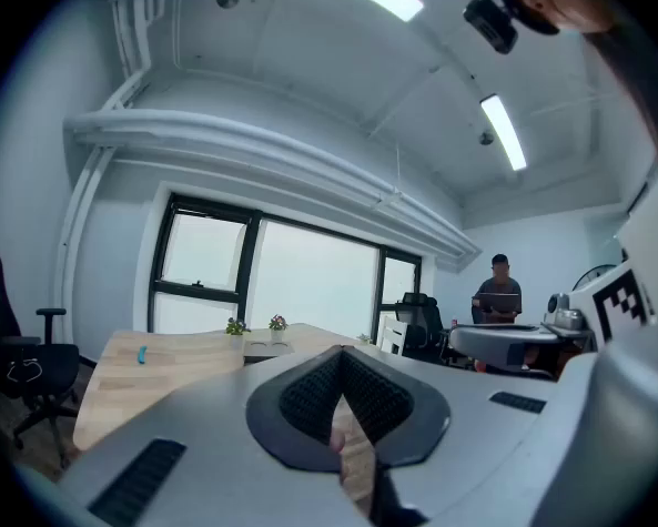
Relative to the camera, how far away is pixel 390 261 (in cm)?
239.2

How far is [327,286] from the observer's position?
197.5cm

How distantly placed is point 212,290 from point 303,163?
4.555ft

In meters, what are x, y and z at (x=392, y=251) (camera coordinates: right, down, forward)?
(0.935, -0.184, 2.375)

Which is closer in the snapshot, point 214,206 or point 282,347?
point 282,347

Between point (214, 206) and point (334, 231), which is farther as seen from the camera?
point (334, 231)

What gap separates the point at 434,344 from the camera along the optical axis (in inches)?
73.22

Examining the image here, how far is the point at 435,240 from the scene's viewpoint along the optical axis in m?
2.425

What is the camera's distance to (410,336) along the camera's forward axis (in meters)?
1.888

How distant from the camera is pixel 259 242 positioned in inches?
65.31

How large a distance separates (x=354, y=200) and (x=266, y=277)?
1.196 m

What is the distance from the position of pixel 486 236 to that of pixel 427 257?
132.3cm

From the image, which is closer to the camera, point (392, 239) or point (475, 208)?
point (392, 239)

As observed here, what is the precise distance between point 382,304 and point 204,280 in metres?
2.148

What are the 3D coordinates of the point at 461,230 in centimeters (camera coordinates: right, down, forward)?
(258.5, -67.0, 272.8)

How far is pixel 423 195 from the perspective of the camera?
223.7 centimetres

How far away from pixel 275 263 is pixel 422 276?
229.3 cm

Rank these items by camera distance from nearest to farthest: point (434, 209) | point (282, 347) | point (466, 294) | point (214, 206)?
point (282, 347), point (214, 206), point (434, 209), point (466, 294)

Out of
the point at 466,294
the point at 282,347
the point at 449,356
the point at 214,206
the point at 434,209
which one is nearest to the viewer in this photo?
the point at 282,347

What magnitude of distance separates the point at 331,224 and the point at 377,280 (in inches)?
40.20

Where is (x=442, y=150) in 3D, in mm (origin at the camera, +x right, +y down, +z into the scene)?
(1656, -1699, 1909)

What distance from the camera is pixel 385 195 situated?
4.877ft

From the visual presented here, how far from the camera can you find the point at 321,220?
67.00 inches
